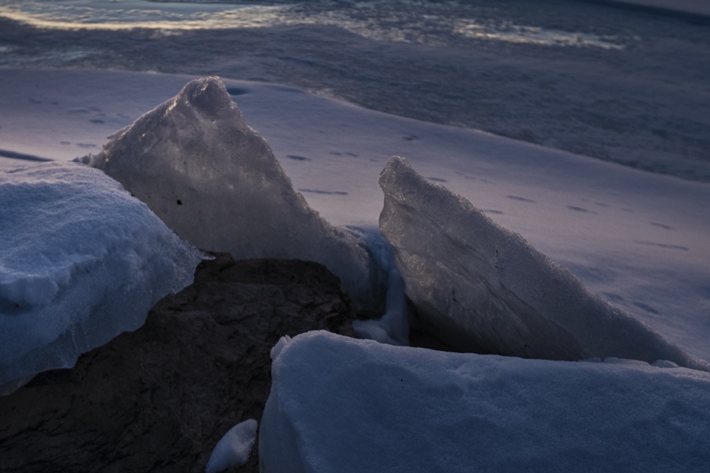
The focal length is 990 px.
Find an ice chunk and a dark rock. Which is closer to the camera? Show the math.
Ice chunk: at (499, 280), depth ~ 217.3 cm
Dark rock: at (146, 434), depth ~ 197.1 cm
Depths: 197.1 < 217.3
Closer to the camera: dark rock
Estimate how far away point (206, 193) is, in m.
2.577
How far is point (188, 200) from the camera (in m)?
2.588
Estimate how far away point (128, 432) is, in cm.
196.7
